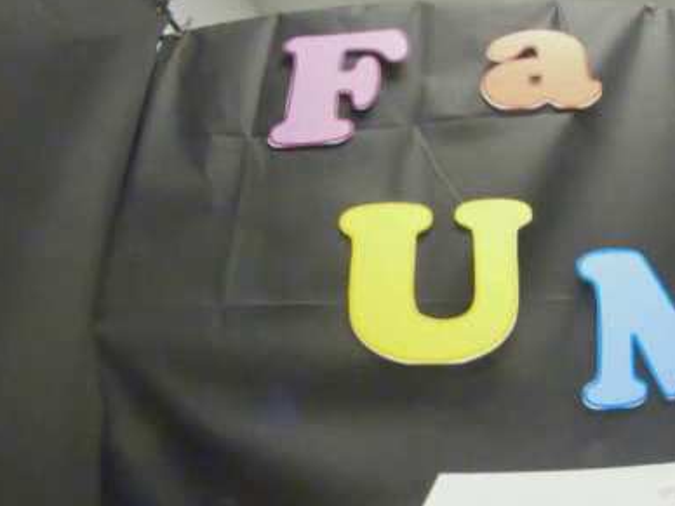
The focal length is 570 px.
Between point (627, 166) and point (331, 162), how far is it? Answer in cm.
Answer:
59.9 cm
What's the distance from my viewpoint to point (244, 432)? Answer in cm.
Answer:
93.8 cm
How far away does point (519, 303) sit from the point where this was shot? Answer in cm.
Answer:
93.0 cm
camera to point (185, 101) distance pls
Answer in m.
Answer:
1.262 m
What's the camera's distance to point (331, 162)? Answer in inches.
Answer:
44.6 in
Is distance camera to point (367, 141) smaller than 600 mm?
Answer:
no
